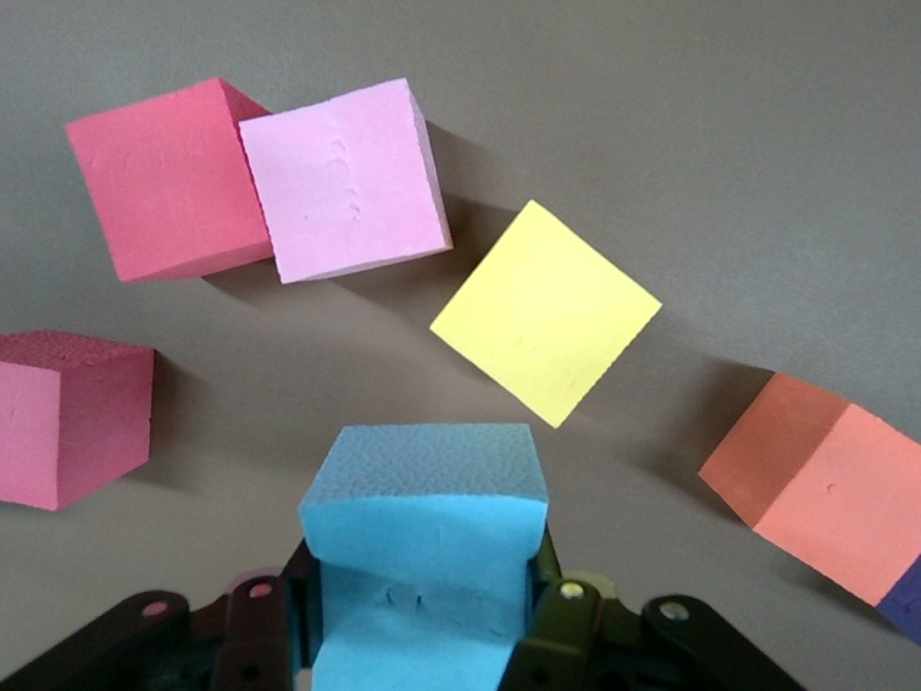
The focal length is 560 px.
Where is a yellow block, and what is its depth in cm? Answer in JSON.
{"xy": [547, 313], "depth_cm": 20.4}
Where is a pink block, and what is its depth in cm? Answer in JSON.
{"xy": [347, 180], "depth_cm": 20.0}
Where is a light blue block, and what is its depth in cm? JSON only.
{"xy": [425, 490], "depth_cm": 12.8}
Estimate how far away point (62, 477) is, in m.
0.227
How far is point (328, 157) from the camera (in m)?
0.199
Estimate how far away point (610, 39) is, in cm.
24.4
